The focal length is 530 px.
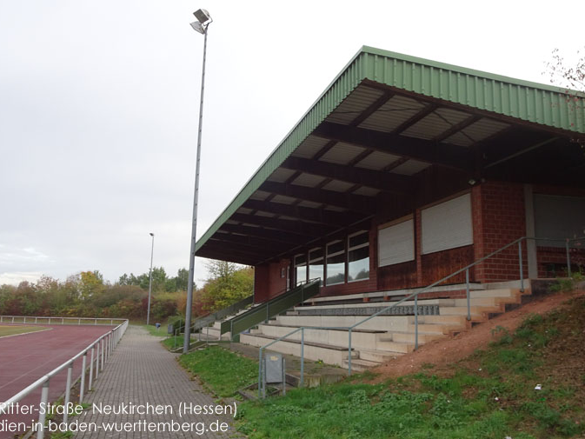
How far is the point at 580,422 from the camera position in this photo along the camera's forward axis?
17.8 feet

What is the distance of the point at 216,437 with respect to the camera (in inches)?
278

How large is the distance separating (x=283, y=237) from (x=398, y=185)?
38.7ft

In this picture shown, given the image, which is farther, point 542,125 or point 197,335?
point 197,335

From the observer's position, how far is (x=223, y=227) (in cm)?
2599

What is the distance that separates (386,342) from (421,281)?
454 cm

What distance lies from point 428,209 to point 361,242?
5351 mm

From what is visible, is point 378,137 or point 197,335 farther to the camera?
point 197,335

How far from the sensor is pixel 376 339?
11.1 meters

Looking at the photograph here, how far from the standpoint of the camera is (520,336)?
818 cm

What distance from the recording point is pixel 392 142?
12.4 meters

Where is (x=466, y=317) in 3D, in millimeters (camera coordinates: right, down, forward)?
(3404, 1925, 10374)

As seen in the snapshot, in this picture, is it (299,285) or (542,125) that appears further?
(299,285)

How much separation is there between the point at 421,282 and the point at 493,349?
22.8 ft

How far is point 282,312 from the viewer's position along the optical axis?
76.0 feet

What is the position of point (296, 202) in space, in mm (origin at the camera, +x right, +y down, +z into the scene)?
(164, -633, 20182)

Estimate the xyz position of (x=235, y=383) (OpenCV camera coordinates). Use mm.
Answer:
(-1244, 3560, 11348)

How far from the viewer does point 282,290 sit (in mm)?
31636

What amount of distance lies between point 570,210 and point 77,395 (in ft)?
39.0

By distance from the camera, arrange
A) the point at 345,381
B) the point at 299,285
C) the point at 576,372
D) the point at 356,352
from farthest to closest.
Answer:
the point at 299,285 > the point at 356,352 > the point at 345,381 > the point at 576,372

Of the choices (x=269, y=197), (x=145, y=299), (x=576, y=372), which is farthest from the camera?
(x=145, y=299)

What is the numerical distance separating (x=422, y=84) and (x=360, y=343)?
5.69 meters

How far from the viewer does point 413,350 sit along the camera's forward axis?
981 cm
